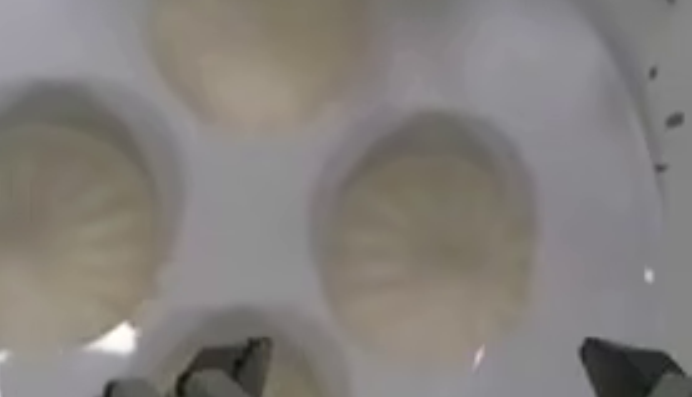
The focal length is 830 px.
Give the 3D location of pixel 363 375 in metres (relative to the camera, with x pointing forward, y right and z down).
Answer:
(0.323, 0.007, 0.068)

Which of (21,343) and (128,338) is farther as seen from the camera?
(128,338)

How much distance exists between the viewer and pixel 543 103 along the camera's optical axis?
0.32m

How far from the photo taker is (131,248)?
278mm

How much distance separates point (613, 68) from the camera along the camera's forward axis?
311 mm

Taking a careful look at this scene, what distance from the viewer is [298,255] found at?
0.32 meters

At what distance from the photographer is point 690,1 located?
1.074 ft

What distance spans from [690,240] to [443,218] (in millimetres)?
105

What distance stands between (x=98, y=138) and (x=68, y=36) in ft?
0.13

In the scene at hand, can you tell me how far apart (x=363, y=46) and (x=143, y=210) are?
101 mm

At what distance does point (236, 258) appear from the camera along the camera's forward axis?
1.036 feet

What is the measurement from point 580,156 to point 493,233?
4.6cm

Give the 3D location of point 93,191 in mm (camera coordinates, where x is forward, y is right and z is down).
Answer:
(271, -81, -3)

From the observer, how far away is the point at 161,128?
30.8 centimetres

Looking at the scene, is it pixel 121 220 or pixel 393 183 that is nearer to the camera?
pixel 121 220

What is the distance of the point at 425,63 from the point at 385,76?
0.02 meters

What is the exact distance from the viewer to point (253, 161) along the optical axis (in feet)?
1.03

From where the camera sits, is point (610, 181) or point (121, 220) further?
point (610, 181)

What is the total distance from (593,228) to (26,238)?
20.6 cm

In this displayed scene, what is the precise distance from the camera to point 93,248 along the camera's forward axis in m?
0.27

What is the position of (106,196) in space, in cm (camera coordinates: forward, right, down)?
(27.3, -7.7, -0.1)
